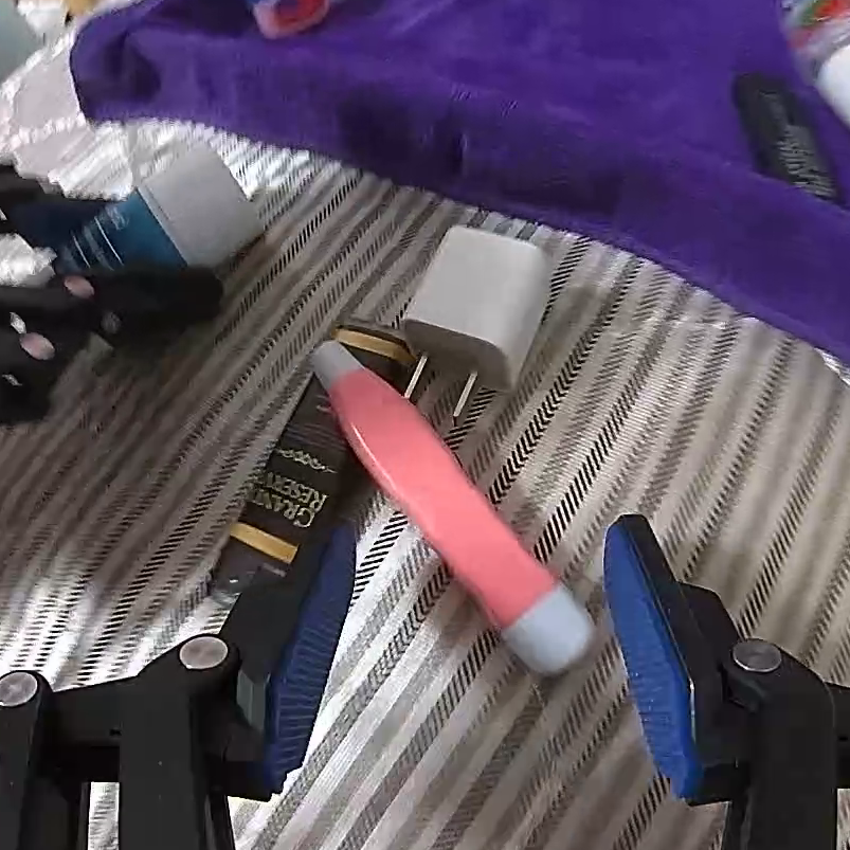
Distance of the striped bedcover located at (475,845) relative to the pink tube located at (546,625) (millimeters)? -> Roughly 50 mm
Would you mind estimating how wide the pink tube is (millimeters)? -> Roughly 14 mm
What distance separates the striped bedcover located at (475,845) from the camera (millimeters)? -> Roughly 106 mm
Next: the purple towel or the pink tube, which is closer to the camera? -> The pink tube
